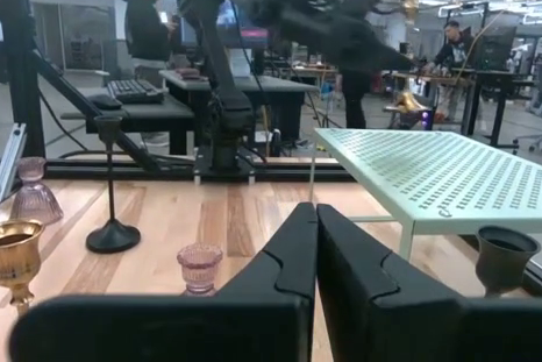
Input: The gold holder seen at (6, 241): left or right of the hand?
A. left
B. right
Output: A
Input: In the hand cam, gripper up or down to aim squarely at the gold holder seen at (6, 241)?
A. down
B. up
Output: A
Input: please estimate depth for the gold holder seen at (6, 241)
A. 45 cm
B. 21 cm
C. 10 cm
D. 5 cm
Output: B
